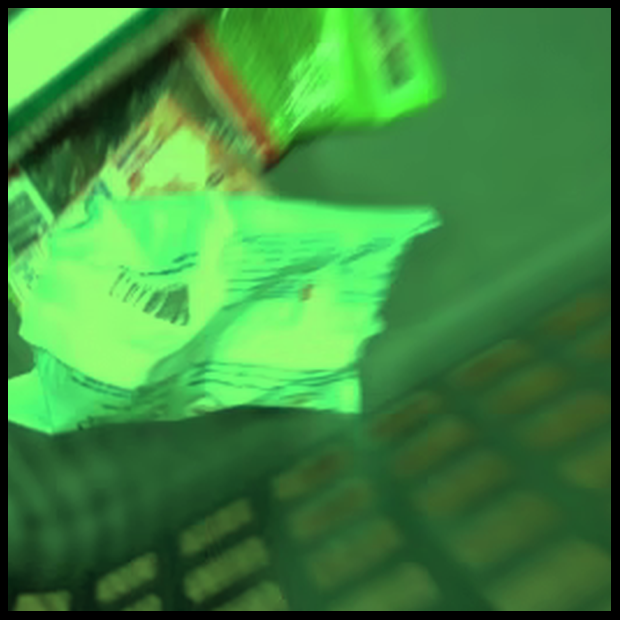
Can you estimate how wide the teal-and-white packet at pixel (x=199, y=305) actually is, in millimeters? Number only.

68

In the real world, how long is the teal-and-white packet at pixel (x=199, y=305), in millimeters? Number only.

110

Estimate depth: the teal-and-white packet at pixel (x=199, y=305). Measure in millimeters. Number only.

211

